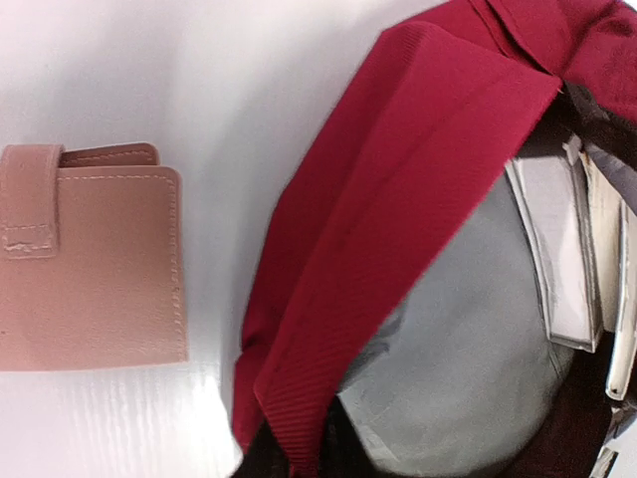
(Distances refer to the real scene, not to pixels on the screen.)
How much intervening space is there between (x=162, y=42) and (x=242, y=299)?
0.114m

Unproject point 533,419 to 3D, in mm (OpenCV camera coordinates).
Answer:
(185, 154, 208)

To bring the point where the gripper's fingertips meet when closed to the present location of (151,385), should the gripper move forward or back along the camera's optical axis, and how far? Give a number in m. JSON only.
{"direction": "forward", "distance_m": 0.027}

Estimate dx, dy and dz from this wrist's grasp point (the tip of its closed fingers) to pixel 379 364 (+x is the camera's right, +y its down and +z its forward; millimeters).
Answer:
(34, 13, 62)

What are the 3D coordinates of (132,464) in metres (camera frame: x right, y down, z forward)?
(-0.081, 0.106, 0.116)

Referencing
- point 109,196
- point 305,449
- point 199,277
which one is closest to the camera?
point 305,449

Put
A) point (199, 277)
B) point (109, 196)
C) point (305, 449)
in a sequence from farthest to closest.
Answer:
point (199, 277) → point (109, 196) → point (305, 449)

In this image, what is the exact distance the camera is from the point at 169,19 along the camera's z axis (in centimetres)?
11.9

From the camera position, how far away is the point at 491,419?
195mm

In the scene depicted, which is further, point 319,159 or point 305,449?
point 319,159

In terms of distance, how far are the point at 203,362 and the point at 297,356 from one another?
0.075m

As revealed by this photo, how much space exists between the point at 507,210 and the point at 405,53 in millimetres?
114

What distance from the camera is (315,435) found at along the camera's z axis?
2.64 inches

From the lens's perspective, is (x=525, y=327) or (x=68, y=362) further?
(x=525, y=327)

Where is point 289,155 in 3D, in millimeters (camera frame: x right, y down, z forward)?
(-9, -33, 141)

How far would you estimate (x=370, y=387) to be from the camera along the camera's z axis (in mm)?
153

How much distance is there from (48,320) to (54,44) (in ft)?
0.368

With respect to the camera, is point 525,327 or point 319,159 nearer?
point 319,159

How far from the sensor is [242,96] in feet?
0.435

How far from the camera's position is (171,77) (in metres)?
0.121

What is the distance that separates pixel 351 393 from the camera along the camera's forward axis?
0.148 m

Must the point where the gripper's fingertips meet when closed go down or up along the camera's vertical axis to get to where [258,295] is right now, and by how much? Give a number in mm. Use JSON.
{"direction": "up", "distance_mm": 27}

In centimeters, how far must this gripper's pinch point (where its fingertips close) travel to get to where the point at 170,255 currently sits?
6.5

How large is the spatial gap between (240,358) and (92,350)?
0.192 feet

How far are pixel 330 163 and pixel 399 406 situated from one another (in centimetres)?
13.0

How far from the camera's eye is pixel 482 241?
18.2 centimetres

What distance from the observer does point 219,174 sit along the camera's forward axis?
131 millimetres
